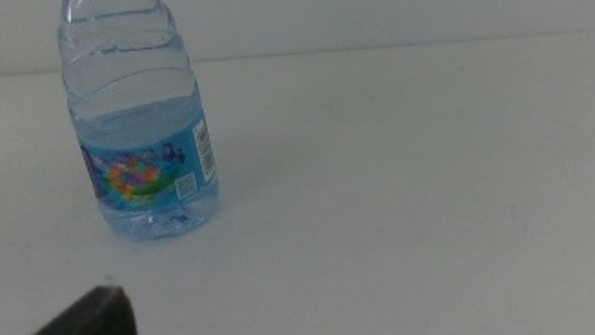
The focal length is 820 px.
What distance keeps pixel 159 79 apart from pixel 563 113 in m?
0.263

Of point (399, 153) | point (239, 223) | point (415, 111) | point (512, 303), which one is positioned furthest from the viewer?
point (415, 111)

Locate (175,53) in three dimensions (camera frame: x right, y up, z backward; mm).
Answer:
(-62, 58, -422)

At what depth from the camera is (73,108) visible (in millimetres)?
425

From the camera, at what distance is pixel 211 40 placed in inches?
26.08

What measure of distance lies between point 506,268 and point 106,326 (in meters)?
0.321

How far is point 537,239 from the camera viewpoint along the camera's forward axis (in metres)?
0.416

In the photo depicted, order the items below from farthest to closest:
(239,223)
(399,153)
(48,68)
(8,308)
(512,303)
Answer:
(48,68), (399,153), (239,223), (8,308), (512,303)

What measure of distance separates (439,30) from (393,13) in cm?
3.9

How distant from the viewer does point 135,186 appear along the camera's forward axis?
436mm

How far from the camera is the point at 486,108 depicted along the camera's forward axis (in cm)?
54.1

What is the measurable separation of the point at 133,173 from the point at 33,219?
9.2 centimetres

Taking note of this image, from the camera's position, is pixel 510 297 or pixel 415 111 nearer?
pixel 510 297

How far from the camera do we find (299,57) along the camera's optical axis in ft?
2.121

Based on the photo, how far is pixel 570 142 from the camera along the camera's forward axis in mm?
491

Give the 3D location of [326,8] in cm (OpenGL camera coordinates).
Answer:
(2.3, 12.4, -63.8)

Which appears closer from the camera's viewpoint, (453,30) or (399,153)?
(399,153)

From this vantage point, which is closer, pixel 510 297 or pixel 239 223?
pixel 510 297

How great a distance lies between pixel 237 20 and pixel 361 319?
1.101 feet

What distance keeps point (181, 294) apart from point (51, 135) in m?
0.217

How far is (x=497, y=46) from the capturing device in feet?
2.046

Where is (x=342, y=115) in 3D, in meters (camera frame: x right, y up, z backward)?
(0.031, 0.035, -0.554)

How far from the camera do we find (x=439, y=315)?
0.378 m
